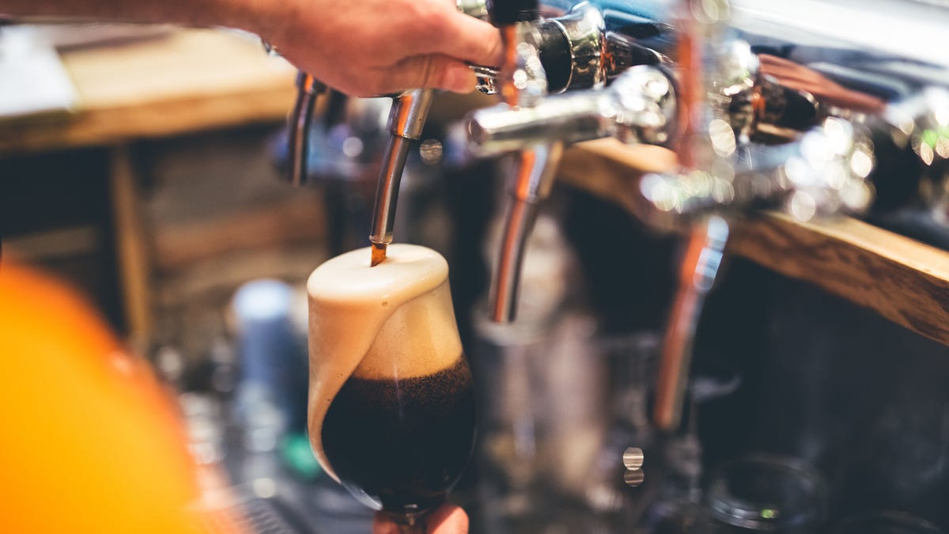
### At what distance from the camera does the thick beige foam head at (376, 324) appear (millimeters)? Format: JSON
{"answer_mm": 692}

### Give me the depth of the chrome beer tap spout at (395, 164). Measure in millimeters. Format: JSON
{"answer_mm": 700}

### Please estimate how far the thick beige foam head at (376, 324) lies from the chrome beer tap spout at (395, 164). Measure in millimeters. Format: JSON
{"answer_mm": 84}

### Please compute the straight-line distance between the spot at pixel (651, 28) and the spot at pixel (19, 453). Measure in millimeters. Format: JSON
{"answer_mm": 426}

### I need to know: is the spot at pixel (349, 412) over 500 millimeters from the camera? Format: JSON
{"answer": true}

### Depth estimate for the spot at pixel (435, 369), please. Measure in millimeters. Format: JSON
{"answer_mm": 710}

